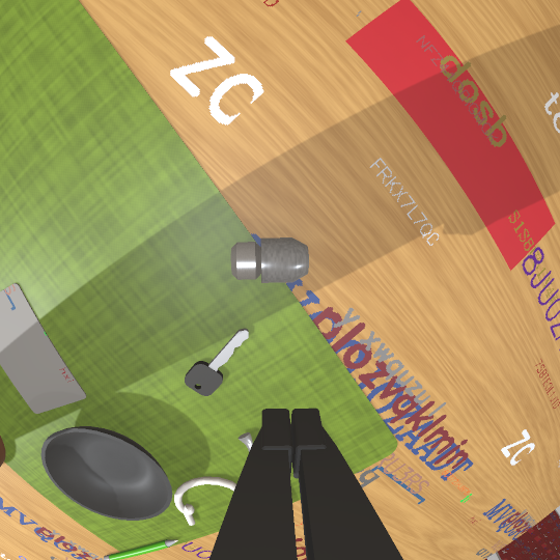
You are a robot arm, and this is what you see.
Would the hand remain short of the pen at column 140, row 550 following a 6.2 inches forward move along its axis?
No.
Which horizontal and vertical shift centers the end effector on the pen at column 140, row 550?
Left: 4.9 inches, then down: 9.4 inches.
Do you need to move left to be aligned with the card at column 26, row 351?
Yes.
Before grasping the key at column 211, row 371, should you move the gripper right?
No.
